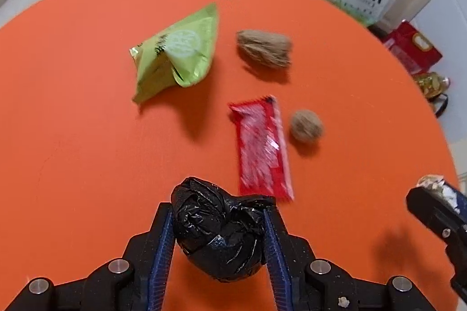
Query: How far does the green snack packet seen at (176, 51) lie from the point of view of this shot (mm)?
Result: around 175 mm
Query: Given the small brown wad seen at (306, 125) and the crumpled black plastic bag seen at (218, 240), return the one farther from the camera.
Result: the small brown wad
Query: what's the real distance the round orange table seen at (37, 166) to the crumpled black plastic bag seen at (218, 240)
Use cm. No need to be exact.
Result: around 15 cm
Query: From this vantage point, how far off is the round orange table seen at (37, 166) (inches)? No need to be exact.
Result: around 7 in
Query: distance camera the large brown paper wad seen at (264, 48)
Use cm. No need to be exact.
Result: around 22 cm
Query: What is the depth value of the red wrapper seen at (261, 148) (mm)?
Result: around 203 mm
